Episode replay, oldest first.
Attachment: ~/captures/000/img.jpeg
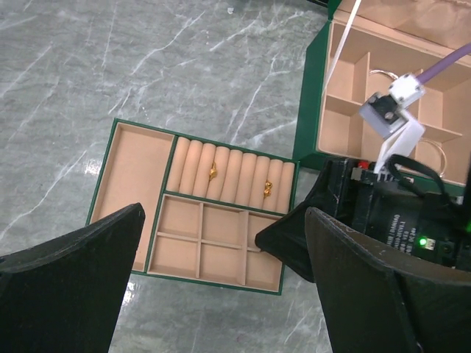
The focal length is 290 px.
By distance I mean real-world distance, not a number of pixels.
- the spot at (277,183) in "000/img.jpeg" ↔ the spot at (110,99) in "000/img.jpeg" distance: 218mm
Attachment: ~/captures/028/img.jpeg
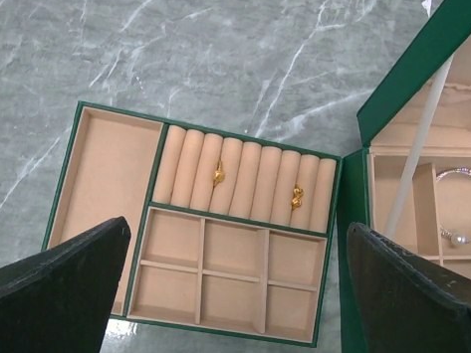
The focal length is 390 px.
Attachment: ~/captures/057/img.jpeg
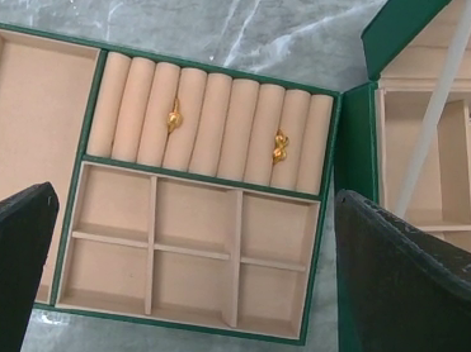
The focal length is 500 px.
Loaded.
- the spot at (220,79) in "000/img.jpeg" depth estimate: 365mm
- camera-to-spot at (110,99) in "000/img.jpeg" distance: 332mm
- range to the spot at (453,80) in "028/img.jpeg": 246mm
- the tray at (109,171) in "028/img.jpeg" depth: 317mm
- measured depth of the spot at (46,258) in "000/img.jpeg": 80mm
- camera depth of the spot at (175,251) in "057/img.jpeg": 297mm
